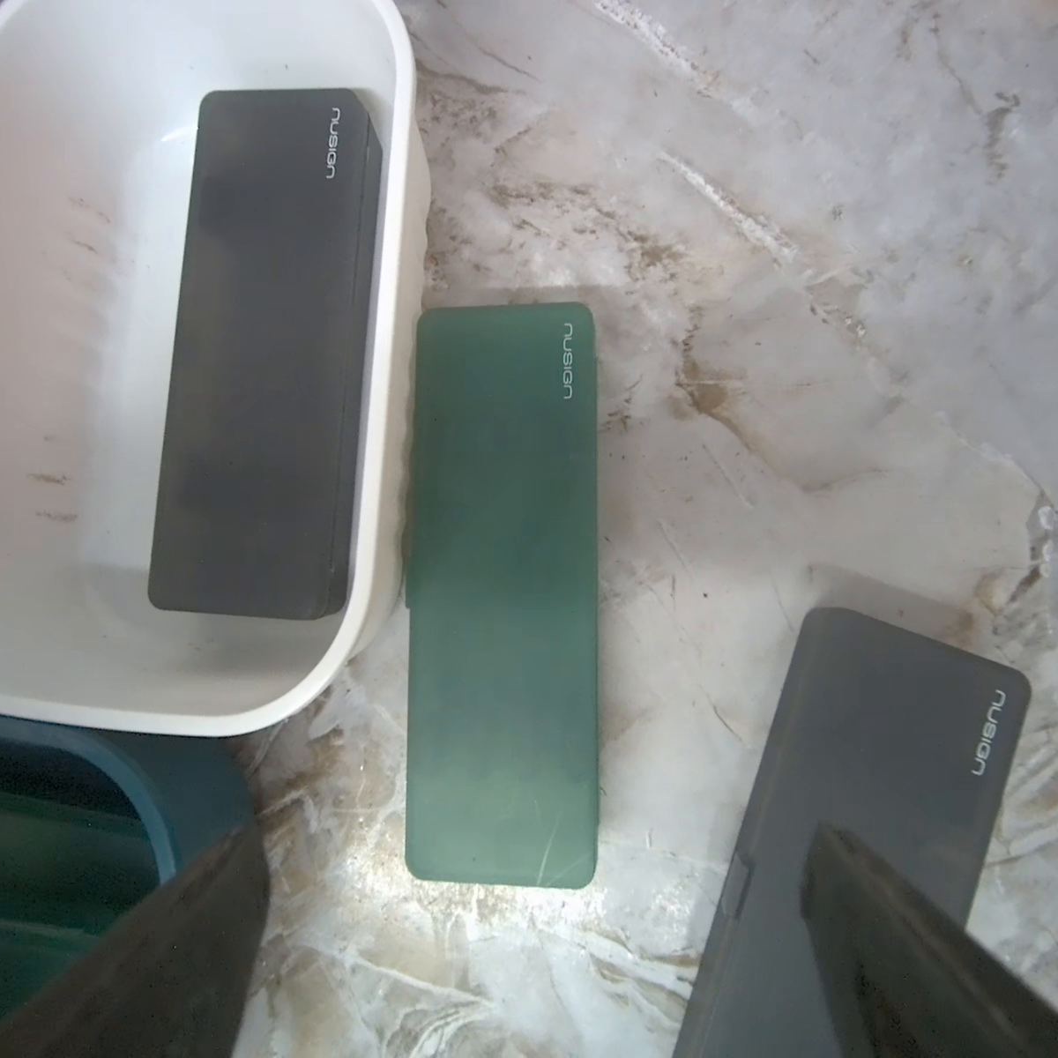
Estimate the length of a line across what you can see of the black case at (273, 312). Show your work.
True size ≈ 19.4 cm
Opposite edges: (246, 617), (294, 89)
Size in pixels = √((294 − 246)² + (617 − 89)²) = 530 px
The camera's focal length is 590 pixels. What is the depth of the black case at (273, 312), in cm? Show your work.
Distance = focal length × true size / size in pixels = 590 × 19.4 / 530 = 21.6 cm
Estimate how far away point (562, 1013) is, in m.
0.23
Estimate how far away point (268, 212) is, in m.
0.23
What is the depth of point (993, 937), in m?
0.21
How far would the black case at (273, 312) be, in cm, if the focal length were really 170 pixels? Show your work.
Distance = focal length × true size / size in pixels = 170 × 19.4 / 530 = 6.2 cm
